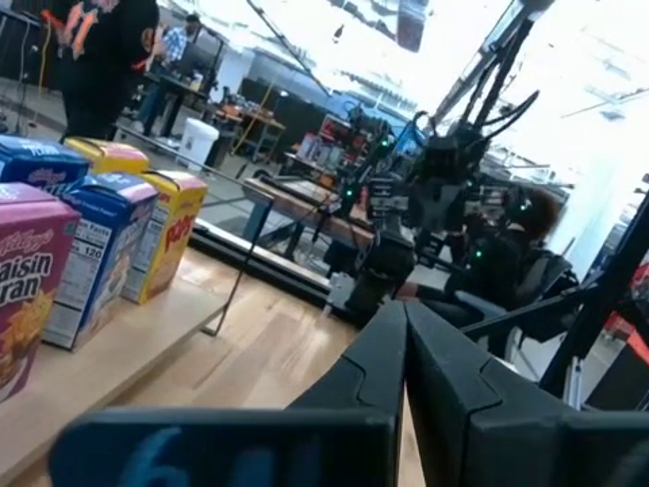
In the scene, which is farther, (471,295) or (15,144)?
(471,295)

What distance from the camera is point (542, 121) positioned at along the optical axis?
4.836 m

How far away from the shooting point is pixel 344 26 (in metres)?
5.047

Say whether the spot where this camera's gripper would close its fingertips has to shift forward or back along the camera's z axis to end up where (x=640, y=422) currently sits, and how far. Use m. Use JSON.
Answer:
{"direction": "back", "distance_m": 0.075}

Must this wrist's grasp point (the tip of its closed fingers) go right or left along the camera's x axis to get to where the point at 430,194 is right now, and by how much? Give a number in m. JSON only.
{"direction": "right", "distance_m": 0.114}

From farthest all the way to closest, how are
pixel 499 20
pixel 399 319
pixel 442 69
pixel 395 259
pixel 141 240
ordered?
pixel 442 69, pixel 499 20, pixel 395 259, pixel 141 240, pixel 399 319

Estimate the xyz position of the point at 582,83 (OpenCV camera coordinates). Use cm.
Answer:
(270.3, -168.7, 433.1)

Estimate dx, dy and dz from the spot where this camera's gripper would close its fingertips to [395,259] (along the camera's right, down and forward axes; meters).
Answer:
(0.102, 0.007, 0.635)

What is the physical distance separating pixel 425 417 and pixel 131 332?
36.9cm

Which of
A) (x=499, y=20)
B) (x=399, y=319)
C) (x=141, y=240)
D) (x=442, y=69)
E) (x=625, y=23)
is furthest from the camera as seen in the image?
(x=442, y=69)

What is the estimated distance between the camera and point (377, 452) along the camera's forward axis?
3.5 cm

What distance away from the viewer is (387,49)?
4952 millimetres

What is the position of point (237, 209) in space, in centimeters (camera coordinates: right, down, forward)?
(-88.2, -35.4, 461.3)

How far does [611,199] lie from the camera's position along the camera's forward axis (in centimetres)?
454.2

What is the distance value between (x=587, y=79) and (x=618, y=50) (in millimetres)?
586

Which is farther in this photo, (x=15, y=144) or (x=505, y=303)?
(x=505, y=303)

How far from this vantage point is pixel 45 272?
263 mm

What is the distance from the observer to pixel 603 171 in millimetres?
4592

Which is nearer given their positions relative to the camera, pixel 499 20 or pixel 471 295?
pixel 471 295

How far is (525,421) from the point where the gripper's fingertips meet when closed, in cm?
6.4

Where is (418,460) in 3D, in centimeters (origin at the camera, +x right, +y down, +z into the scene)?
(10.2, 23.4, 46.0)

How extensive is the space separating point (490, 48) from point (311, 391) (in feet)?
12.530

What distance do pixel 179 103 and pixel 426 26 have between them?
3.044 meters

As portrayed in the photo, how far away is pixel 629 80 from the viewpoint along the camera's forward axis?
3895mm

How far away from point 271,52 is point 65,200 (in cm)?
542.9

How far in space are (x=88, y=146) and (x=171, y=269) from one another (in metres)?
0.145

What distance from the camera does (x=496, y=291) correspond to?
6.890ft
